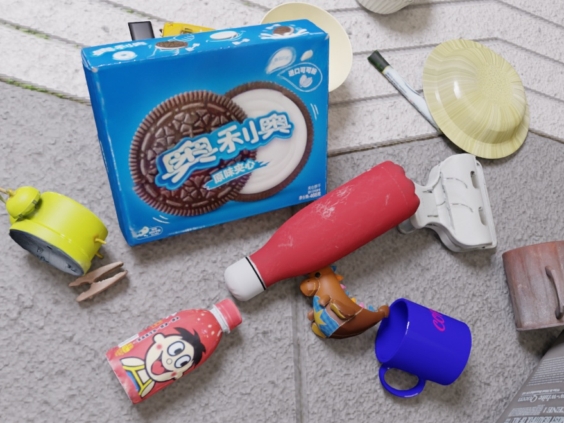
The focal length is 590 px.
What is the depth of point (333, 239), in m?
0.64
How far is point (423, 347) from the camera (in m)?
0.66
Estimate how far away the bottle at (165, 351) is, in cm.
61.4
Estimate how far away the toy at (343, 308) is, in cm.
69.2
